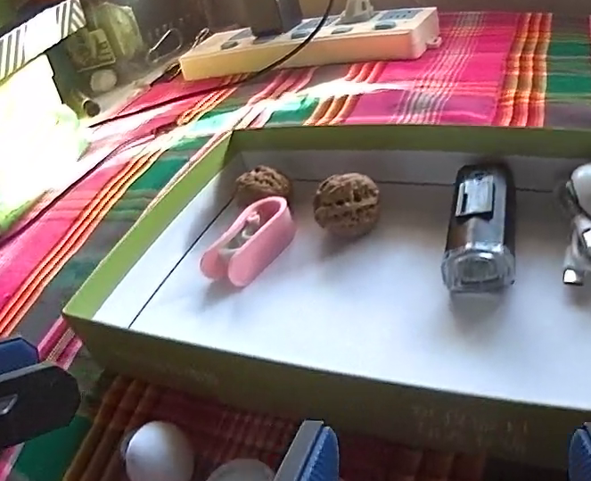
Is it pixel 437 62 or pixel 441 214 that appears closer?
pixel 441 214

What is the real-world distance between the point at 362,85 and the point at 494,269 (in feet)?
0.80

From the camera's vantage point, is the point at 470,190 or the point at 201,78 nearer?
the point at 470,190

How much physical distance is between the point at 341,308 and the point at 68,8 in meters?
0.50

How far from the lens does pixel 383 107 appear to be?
0.36m

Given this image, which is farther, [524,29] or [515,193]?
[524,29]

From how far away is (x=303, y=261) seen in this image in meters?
0.25

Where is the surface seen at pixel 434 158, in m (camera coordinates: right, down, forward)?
(0.066, -0.040, 0.259)

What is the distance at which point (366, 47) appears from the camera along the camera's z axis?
442 millimetres

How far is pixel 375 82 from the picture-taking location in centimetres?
40.4

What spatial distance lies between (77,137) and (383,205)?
31.9 centimetres

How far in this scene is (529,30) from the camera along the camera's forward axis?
0.44 meters

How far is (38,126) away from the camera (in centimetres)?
44.1

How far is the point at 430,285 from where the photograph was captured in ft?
0.71

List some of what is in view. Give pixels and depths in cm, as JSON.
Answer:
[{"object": "green tray", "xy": [416, 394], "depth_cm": 13.9}, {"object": "power strip", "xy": [310, 41], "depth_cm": 46.7}, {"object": "white knob", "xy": [158, 457], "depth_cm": 16.6}, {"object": "pink clip", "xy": [247, 237], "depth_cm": 25.8}]

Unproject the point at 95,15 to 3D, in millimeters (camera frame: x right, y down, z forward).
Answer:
(-259, -272, 606)

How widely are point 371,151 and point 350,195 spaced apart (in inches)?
1.74

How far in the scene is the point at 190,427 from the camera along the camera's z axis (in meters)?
0.20
